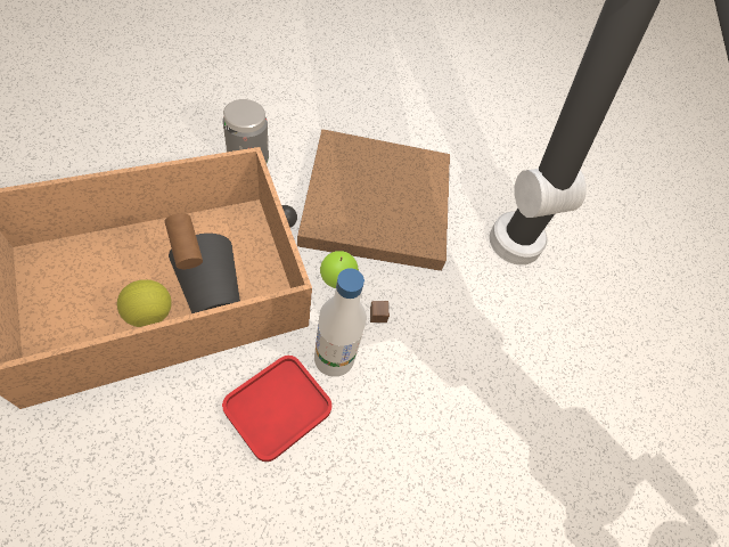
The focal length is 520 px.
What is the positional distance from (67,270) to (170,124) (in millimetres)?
331

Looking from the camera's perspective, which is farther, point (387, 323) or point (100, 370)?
point (387, 323)

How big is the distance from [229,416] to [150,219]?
1.161ft

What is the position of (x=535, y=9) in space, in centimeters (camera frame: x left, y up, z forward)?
(-45.6, 70.0, 134.8)

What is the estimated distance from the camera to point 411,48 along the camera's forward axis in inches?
46.67

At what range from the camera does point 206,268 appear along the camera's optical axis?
728mm

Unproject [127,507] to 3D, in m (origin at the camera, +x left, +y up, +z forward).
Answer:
(0.285, -0.283, 0.644)

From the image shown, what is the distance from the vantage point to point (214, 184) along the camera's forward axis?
2.733 ft

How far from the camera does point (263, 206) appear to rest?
2.879ft

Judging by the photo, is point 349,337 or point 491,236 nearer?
point 349,337

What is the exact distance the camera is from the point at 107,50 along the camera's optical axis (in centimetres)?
104.5

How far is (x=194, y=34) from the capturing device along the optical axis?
110.4 cm

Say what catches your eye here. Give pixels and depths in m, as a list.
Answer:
- bottle (341,326): 0.629 m
- cylinder (183,241): 0.704 m
- cup (210,275): 0.725 m
- box (377,201): 0.897 m

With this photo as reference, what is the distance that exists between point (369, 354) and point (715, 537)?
558 mm

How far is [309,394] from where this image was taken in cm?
73.8

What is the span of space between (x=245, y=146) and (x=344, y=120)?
24.3cm

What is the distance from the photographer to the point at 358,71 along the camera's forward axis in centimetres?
111.8

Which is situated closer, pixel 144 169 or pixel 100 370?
pixel 100 370
